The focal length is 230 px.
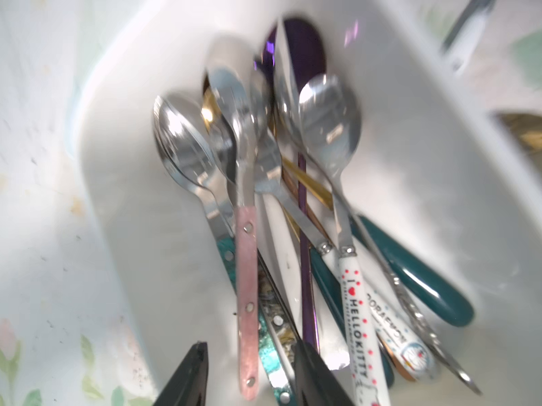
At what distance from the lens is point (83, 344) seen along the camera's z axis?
20.1cm

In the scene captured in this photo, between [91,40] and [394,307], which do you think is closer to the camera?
[394,307]

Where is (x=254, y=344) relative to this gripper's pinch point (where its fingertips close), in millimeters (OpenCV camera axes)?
(-2, 26, 45)

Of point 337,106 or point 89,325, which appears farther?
point 89,325

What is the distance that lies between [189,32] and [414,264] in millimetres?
167

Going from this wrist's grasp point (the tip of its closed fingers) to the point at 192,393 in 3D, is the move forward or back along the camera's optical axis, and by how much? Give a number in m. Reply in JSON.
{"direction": "back", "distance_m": 0.024}

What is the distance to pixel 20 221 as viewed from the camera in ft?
0.762

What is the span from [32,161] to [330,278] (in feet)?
1.058

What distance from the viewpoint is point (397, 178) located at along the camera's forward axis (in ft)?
0.455

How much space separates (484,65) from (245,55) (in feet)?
0.413

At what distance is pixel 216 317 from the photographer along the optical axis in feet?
0.539

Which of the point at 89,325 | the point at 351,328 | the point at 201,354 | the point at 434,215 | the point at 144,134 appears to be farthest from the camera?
the point at 89,325

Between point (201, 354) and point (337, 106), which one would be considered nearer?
point (201, 354)

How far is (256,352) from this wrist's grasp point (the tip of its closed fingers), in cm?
5.5

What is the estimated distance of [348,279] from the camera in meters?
0.118

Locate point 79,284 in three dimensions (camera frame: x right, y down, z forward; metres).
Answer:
(-0.189, 0.075, 0.205)

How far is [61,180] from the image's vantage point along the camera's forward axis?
21.6 centimetres

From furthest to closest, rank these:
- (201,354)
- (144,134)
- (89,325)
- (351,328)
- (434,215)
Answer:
1. (89,325)
2. (144,134)
3. (434,215)
4. (351,328)
5. (201,354)

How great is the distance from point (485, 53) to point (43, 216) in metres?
0.374

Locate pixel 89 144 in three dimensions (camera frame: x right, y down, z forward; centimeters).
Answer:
(-10.8, -3.3, 12.8)

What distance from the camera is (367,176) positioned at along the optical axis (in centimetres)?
14.3

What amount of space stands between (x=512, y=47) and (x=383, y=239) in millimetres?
110

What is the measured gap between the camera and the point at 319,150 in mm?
130

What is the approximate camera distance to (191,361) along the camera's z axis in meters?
0.077

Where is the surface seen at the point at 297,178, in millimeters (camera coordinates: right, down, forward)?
(15, -13, 139)

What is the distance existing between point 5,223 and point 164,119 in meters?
0.271

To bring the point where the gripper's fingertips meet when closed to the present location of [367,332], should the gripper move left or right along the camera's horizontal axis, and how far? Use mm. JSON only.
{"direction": "right", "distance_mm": 53}
